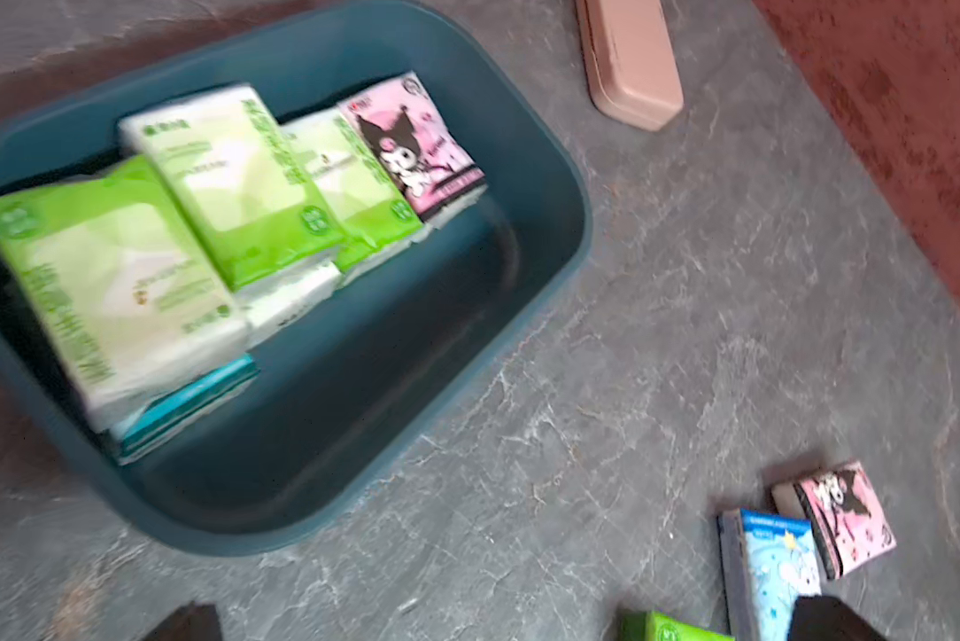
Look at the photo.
[request] If we only count the gripper's forward direction, how far is the green packet at 251,200 from the fingertips? Measure in millimeters.
[reply] ~158 millimetres
[request] Which way to the green packet at 251,200 from the tool tip, left or right?
[reply] left
[request] how far up or down should you move the gripper, in its own frame, to line up on the green packet at 251,200? Measure in millimeters.
[reply] up: 13 millimetres
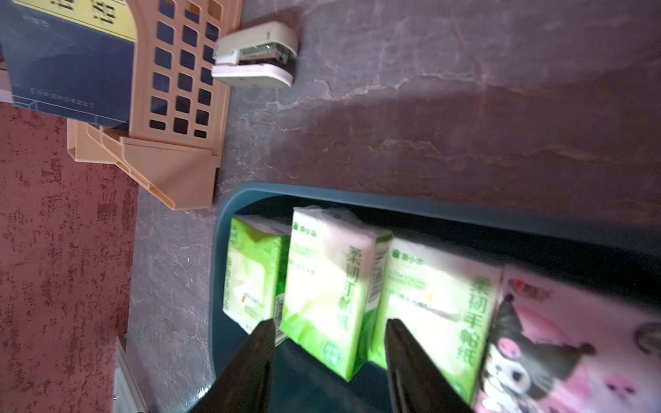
[request] Which way to the pink packet from the tool tip, left or right?
[reply] right
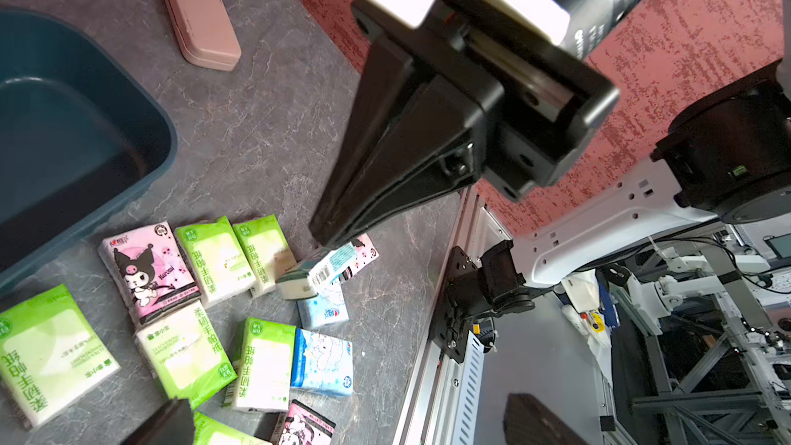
[request] Which way to the pink cartoon packet at 143,259 from the tool tip, left or right?
[reply] left
